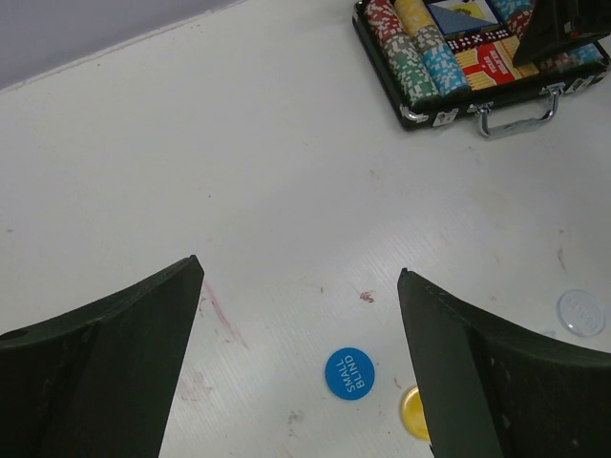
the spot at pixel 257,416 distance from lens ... 36.2 cm
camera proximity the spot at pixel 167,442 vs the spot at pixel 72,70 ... the spot at pixel 167,442
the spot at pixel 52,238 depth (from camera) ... 42.1 cm
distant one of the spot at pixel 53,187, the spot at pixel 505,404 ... the spot at pixel 53,187
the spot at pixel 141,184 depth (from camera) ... 44.8 cm
